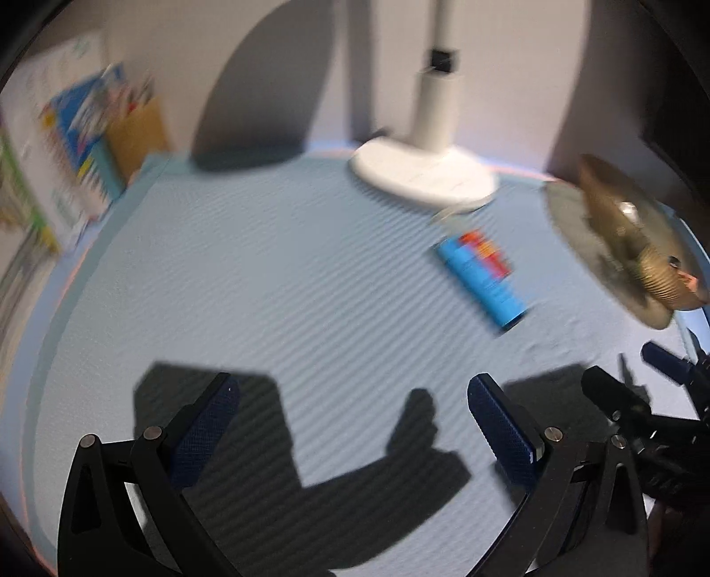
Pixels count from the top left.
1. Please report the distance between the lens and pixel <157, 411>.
12.7 cm
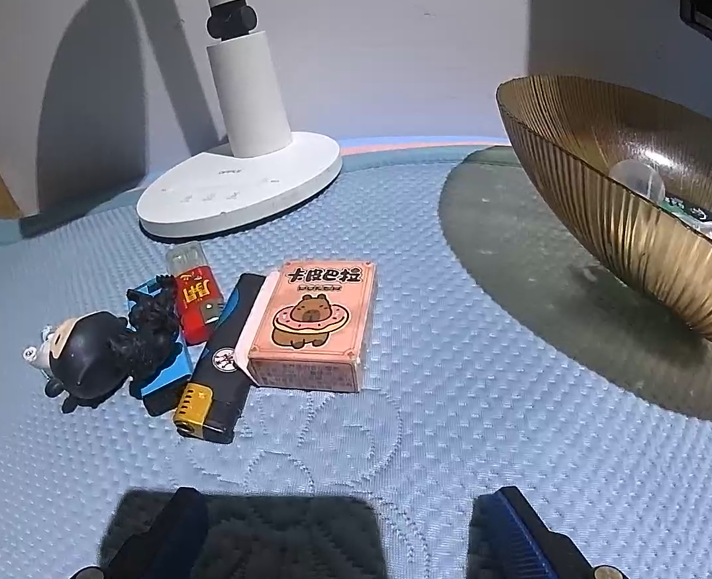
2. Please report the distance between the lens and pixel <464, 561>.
9.3 cm
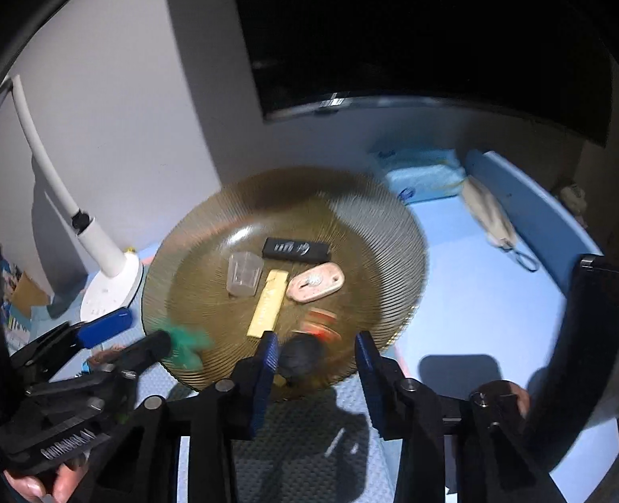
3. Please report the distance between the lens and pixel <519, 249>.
25.2 cm
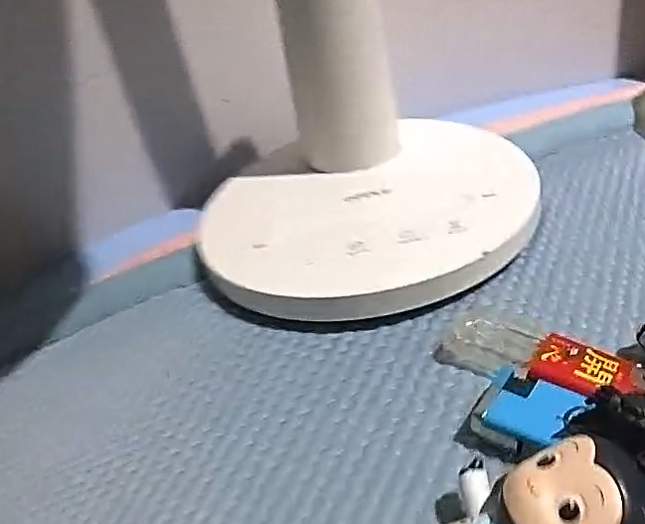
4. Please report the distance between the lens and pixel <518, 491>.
12.5 cm
